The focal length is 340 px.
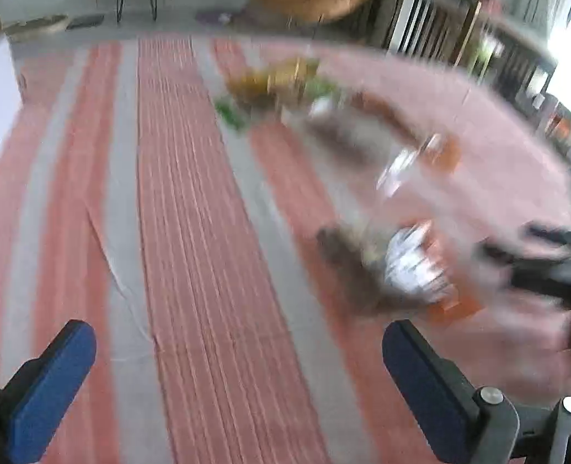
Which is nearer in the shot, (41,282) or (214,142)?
(41,282)

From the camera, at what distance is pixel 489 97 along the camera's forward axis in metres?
0.703

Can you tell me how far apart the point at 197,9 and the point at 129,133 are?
8.070 feet

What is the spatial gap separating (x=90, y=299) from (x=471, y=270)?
0.341 metres

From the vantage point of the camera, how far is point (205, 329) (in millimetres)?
219

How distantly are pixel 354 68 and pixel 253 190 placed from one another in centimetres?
40.1

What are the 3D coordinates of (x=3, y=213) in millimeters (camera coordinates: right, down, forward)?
(-253, -16, 230)

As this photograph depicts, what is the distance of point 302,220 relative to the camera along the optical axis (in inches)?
11.80

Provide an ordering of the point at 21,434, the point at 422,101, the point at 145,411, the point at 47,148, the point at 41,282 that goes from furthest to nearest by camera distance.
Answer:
1. the point at 422,101
2. the point at 47,148
3. the point at 41,282
4. the point at 145,411
5. the point at 21,434

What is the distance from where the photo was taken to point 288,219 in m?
0.297

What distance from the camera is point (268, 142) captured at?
0.362 meters

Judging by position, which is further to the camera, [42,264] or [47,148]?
[47,148]

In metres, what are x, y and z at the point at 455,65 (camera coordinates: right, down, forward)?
(1.050, -0.966, 1.677)

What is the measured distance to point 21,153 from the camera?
0.278 metres

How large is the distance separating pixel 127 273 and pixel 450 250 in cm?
29.7

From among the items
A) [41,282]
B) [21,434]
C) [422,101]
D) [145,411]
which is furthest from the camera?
[422,101]

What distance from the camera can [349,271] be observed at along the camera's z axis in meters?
0.274

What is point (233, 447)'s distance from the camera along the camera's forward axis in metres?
0.172

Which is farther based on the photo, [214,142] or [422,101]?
[422,101]

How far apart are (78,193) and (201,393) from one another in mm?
205

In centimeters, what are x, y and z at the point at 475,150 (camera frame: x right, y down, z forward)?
(30.9, -12.6, 47.7)

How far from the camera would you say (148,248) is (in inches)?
9.78

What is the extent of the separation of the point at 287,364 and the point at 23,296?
198 mm
